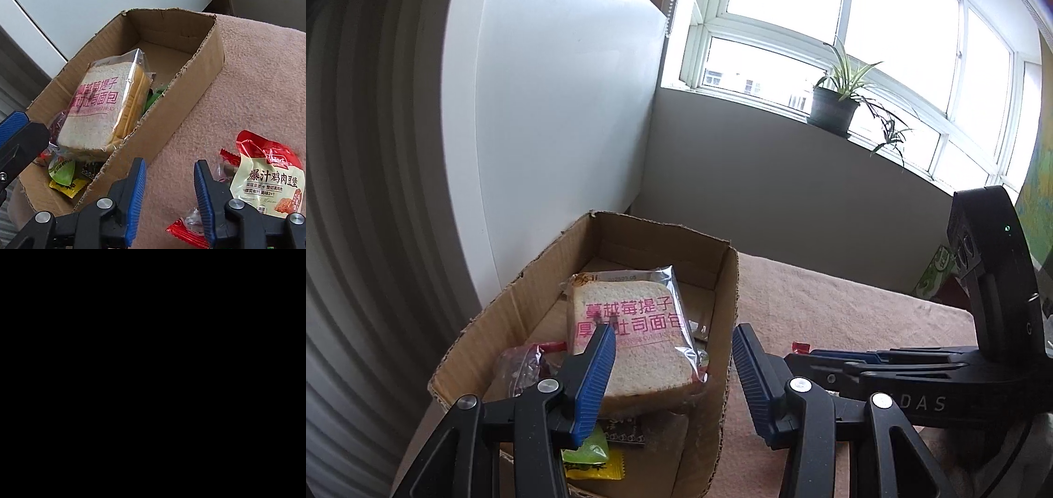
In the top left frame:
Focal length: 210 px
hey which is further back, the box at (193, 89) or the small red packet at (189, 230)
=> box
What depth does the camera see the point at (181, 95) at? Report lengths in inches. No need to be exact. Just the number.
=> 7
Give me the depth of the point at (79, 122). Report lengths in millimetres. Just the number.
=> 201
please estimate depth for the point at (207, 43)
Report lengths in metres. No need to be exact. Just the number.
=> 0.17
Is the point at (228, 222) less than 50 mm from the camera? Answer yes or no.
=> No.
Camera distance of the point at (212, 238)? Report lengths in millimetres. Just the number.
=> 66
